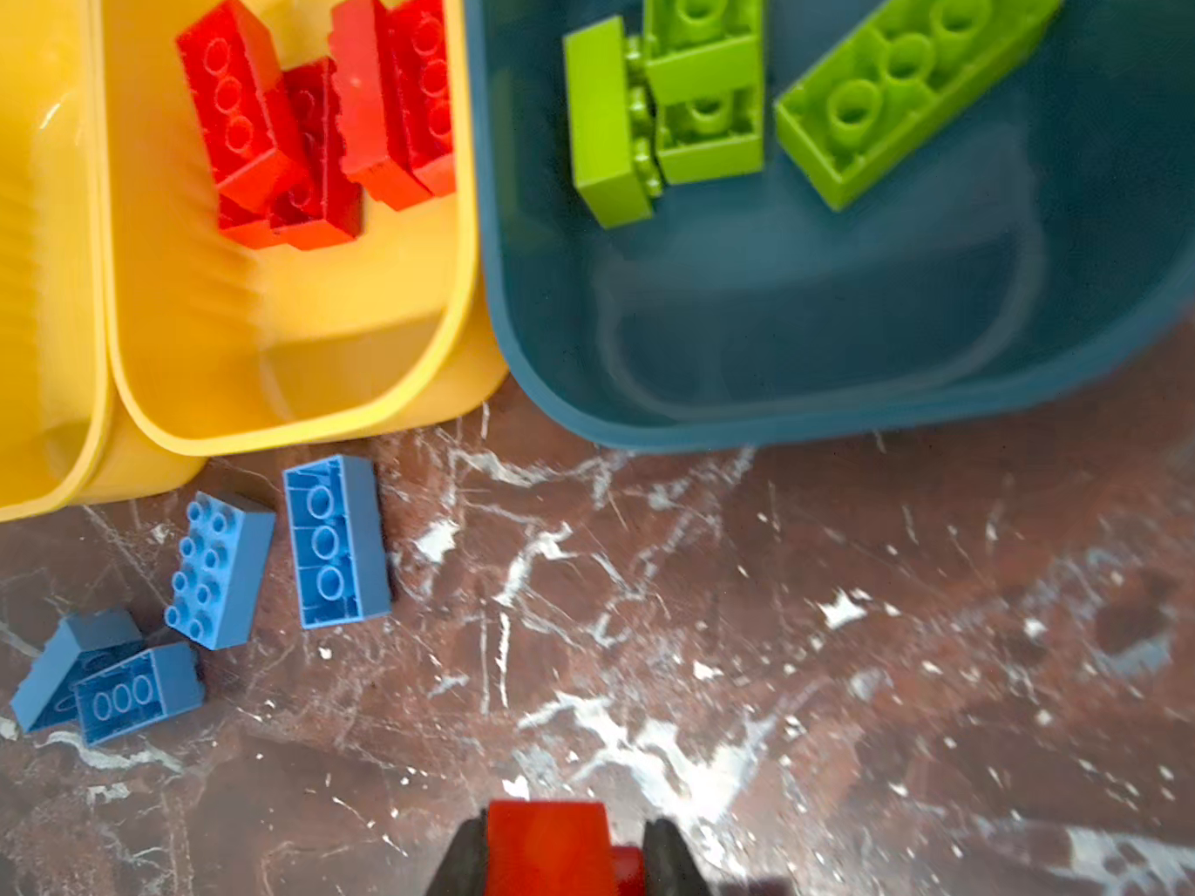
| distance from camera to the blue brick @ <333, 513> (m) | 0.246 |
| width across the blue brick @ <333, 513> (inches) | 1.5 |
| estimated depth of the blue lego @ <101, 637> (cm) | 30.3 |
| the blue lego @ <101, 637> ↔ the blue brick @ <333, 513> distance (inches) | 6.4 |
